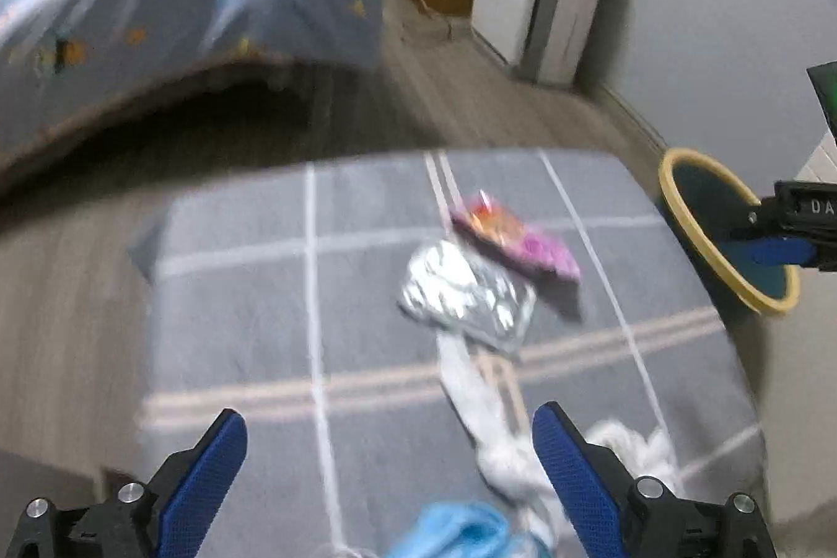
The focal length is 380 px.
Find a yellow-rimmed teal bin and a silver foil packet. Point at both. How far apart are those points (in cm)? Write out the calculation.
Yellow-rimmed teal bin: at (705, 196), depth: about 40.8 cm
Silver foil packet: at (453, 288), depth: about 27.5 cm
Offset in the image plane: about 45.0 cm
Depth offset = 40.8 - 27.5 = 13.3 cm
Total distance = sqrt(offset in the image plane^2 + depth offset^2) = sqrt(45.0^2 + 13.3^2) = 46.9 cm
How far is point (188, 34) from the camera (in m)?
0.47
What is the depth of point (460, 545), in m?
0.16
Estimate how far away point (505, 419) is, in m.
0.23
